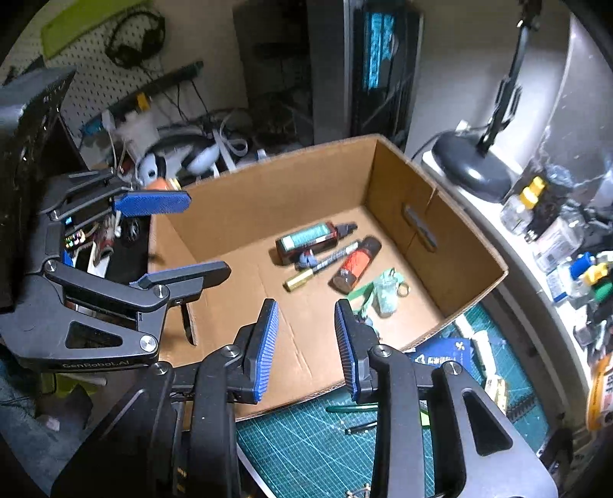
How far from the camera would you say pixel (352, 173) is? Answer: About 0.364 metres.
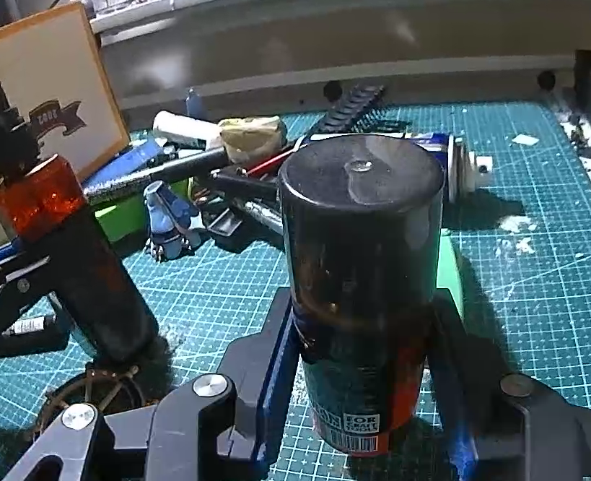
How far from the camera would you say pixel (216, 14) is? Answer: About 0.463 metres.
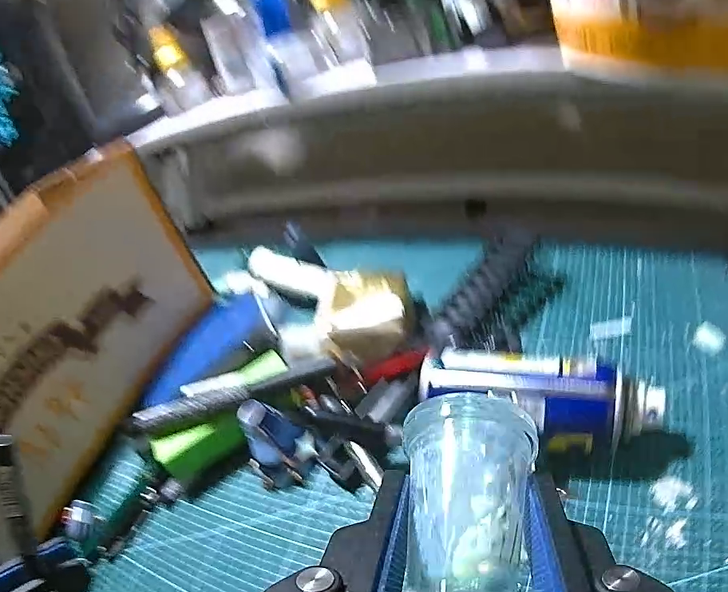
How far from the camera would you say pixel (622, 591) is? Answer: About 0.061 metres.
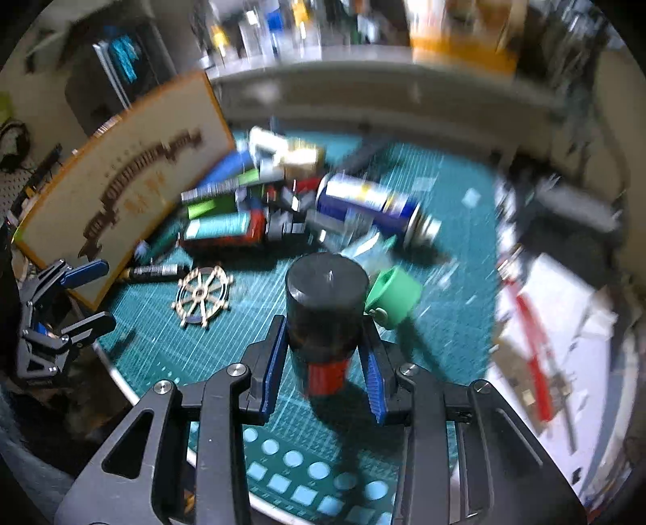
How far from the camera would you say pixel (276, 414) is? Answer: About 0.156 metres.
